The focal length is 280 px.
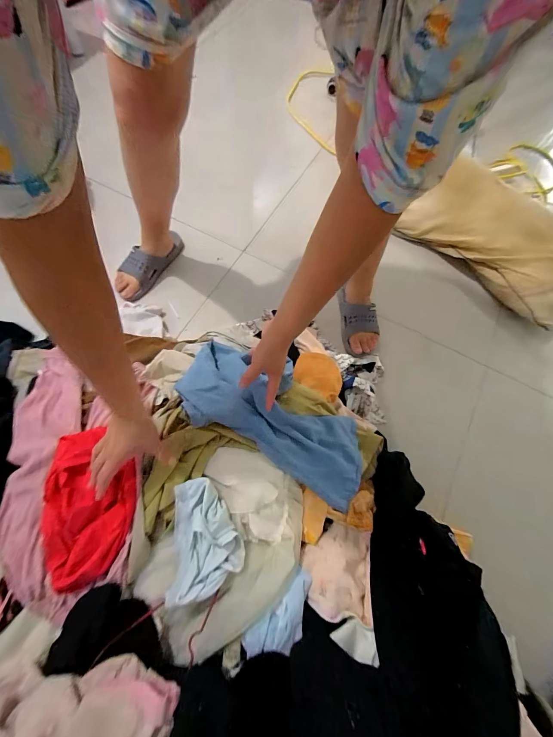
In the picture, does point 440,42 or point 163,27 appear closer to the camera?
point 440,42

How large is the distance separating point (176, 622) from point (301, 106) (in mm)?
1882

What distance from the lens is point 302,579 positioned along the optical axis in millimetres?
498

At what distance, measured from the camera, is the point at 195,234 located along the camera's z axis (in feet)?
3.056

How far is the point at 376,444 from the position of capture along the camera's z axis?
0.611m

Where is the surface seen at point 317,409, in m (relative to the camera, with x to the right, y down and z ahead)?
(0.088, 0.088, 0.609)

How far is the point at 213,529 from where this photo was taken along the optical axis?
18.28 inches

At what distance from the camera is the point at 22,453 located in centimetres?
51.6

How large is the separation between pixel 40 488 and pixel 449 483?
90.2 cm

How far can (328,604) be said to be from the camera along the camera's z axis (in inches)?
19.06

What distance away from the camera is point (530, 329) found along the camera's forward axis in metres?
0.811

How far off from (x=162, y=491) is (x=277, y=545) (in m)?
0.221

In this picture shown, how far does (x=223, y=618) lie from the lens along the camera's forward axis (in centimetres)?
47.6

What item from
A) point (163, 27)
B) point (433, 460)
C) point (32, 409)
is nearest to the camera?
point (163, 27)

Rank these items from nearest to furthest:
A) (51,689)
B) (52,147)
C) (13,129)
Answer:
1. (13,129)
2. (52,147)
3. (51,689)

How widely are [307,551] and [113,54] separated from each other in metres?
0.837

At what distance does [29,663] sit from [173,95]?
96.8 cm

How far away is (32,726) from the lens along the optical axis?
38.0 centimetres

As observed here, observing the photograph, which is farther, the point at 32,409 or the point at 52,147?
the point at 32,409

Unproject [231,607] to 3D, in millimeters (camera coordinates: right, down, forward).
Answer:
(-76, 402, 478)

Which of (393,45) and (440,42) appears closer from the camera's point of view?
(440,42)

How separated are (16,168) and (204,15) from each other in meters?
0.397

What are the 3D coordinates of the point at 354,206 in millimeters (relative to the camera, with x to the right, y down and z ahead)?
(90, -187, 329)
